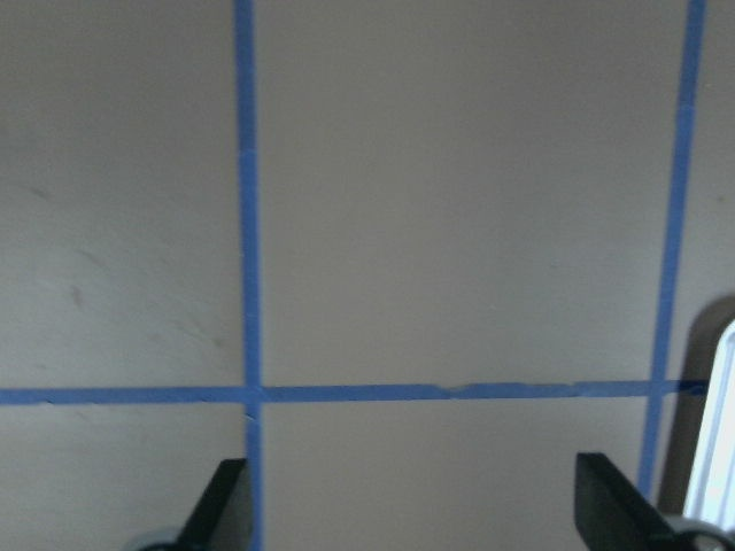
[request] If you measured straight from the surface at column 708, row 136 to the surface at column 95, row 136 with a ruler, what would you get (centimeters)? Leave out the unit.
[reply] 32.9
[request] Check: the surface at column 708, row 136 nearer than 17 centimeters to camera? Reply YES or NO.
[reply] NO
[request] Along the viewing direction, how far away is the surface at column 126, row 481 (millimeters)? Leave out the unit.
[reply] 316
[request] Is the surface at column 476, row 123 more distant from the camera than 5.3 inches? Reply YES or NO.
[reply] YES
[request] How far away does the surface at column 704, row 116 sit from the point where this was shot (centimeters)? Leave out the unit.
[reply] 29.1
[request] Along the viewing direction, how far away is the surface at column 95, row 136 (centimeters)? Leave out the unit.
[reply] 27.4
